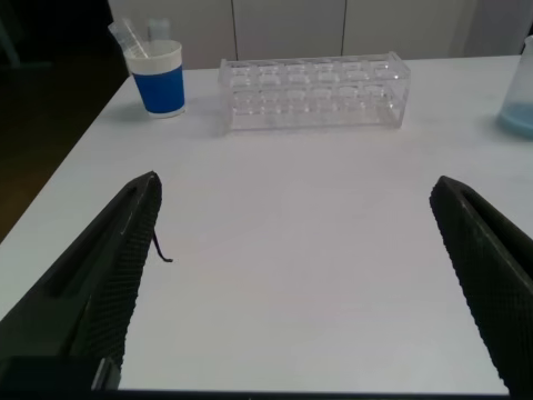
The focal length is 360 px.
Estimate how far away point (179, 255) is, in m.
0.33
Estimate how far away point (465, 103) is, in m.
0.52
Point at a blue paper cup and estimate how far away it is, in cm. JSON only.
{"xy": [156, 71], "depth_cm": 47.6}
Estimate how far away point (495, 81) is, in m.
0.57
